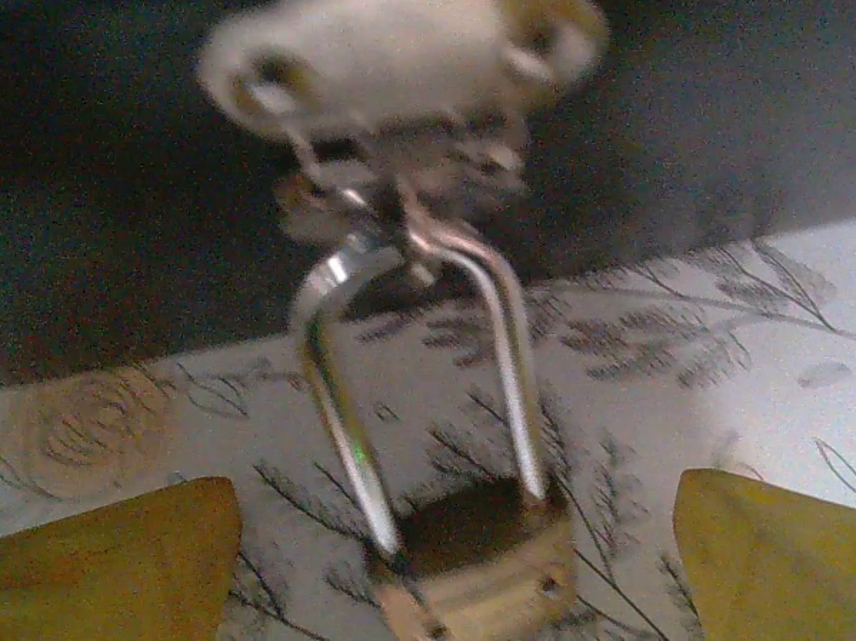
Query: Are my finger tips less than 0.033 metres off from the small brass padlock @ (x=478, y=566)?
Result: Yep.
